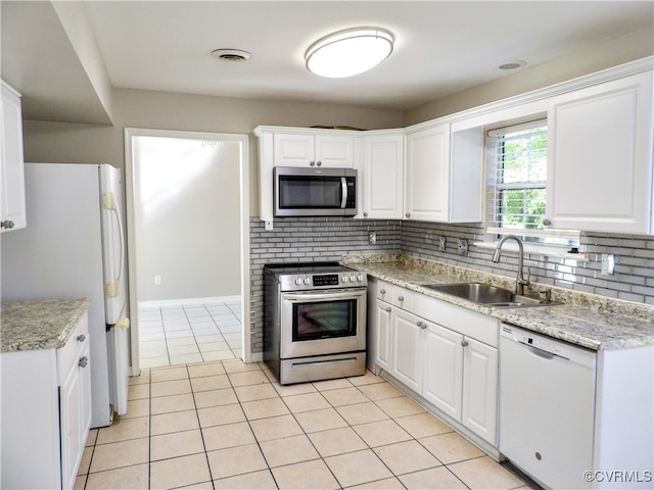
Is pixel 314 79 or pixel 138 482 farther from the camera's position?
pixel 314 79

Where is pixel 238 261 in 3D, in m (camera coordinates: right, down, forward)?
(-1.27, 0.24, 6.72)

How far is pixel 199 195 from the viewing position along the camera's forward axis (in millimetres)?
6461

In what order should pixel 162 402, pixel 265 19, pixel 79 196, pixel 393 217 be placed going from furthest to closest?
pixel 393 217, pixel 162 402, pixel 79 196, pixel 265 19

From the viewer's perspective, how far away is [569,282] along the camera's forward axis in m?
2.80

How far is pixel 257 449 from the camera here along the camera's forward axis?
276 cm

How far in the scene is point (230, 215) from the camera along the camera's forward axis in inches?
260

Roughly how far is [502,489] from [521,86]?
98.9 inches

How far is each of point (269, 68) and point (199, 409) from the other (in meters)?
2.43

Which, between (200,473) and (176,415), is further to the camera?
(176,415)

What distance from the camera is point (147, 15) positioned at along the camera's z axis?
2348 millimetres

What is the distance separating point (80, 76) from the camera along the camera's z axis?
227cm

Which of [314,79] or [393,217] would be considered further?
[393,217]

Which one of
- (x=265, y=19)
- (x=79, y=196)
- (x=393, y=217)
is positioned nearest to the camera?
(x=265, y=19)

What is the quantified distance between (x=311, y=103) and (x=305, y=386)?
249cm

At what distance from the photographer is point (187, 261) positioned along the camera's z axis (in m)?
6.48

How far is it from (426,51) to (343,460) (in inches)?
96.8

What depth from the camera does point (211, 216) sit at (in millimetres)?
6527

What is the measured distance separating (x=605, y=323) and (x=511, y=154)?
1498mm

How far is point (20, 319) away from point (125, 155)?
182 centimetres

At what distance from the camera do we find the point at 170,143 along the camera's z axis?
6266 mm

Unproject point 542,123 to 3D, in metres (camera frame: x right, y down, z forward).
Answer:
(1.41, -0.80, 3.07)

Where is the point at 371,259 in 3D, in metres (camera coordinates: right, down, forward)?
(0.44, 0.15, 4.59)
